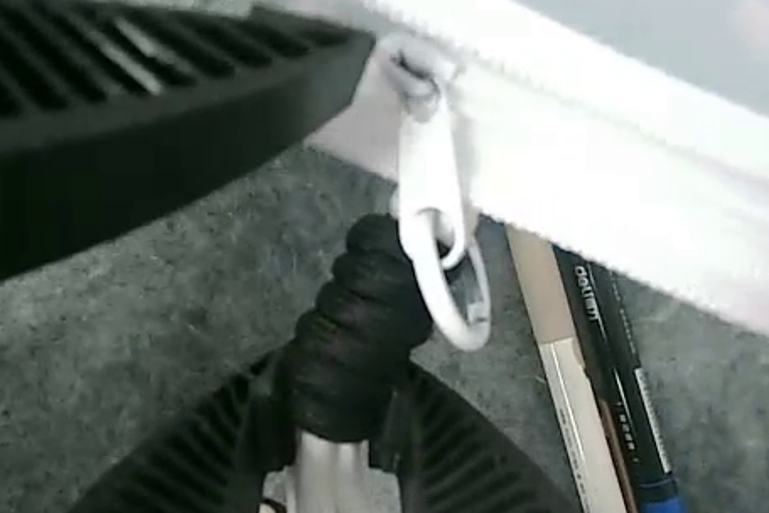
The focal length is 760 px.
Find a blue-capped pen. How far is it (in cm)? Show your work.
Position in the image: (602, 329)
Edge pixels: (606, 411), (648, 398)
Apparent size = sqrt((648 - 606)**2 + (411 - 398)**2) = 44 px
Physical size ~ 1.1 cm
Depth = focal length * physical size / apparent size = 760 * 1.1 / 44 = 19.0 cm
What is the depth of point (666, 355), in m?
0.209
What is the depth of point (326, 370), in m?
0.116
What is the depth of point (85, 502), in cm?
9.1
